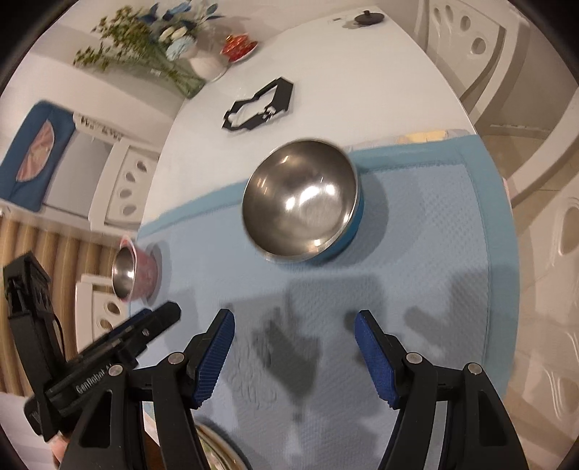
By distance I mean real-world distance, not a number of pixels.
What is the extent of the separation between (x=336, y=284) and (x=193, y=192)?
351 millimetres

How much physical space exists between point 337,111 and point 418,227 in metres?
0.215

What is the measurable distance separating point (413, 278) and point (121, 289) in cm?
53.3

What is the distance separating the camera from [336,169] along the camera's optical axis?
0.191m

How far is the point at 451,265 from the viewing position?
6.55 inches

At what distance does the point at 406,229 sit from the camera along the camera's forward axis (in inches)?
7.67

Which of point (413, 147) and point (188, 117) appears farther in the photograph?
point (188, 117)

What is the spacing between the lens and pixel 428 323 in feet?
0.556

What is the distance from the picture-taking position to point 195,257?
1.156 feet

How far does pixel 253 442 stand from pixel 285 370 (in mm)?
147

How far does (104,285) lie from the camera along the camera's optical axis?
519 mm

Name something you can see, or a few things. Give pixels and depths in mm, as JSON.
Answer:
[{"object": "blue bowl", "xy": [302, 204], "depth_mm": 236}, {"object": "mat", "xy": [415, 253], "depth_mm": 187}, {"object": "pink bowl", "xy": [135, 272], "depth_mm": 351}]

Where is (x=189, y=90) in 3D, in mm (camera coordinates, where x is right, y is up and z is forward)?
(-369, 595, 579)

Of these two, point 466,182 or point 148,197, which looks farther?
point 148,197

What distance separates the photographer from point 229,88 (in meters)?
0.470

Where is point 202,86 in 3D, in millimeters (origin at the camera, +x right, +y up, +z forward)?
(-322, 613, 588)

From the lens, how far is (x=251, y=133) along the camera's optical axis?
14.30 inches

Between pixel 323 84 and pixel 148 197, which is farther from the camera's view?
pixel 148 197
